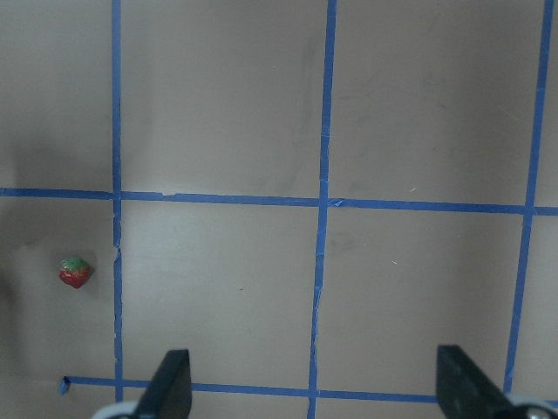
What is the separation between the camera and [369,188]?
1.535ft

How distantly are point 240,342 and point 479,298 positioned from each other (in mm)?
289

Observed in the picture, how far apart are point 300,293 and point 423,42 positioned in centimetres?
31.8

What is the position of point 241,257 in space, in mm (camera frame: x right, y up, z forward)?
(-47, -56, 481)

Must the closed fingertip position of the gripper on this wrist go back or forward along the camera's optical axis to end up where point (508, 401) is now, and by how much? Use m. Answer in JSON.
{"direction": "back", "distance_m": 0.048}

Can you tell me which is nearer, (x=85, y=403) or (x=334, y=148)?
(x=334, y=148)

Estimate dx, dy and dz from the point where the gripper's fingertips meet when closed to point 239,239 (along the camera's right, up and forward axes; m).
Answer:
(-0.061, 0.024, 0.319)

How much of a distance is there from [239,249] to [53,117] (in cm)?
26.6

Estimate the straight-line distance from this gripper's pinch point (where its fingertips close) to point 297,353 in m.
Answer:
0.350

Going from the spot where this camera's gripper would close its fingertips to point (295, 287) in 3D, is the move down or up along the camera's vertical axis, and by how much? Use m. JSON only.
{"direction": "down", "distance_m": 0.034}

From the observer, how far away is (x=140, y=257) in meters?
0.485

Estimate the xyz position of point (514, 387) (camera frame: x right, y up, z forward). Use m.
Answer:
(0.283, -0.213, 0.487)

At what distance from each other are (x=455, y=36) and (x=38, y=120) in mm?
485

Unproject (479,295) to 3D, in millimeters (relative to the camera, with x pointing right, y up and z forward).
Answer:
(235, -100, 477)

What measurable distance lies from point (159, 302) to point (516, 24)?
51.7 cm

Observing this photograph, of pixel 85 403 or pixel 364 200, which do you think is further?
pixel 85 403

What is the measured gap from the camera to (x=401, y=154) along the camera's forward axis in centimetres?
46.3

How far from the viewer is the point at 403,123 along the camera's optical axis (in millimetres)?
459

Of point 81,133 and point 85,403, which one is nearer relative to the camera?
point 81,133

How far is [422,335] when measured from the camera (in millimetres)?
485

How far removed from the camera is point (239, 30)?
0.454 metres

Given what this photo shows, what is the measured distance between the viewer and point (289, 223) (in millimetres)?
475

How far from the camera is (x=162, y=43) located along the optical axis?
459 millimetres

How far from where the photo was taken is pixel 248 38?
0.455 meters

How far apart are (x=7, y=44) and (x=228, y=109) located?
10.55 inches
